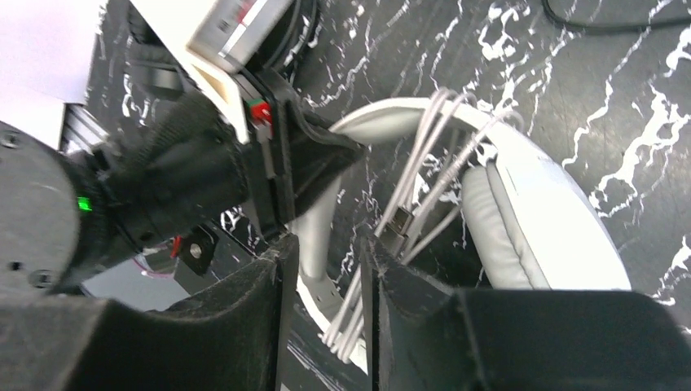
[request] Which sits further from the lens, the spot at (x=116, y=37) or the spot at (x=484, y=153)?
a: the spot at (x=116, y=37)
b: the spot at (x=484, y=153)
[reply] a
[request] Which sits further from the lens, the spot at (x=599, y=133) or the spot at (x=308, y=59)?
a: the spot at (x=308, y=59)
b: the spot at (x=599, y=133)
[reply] a
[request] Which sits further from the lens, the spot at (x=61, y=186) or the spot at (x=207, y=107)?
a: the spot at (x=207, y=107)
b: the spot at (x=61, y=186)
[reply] a
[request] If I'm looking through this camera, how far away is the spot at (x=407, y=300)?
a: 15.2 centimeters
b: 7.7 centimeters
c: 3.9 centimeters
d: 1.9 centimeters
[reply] b
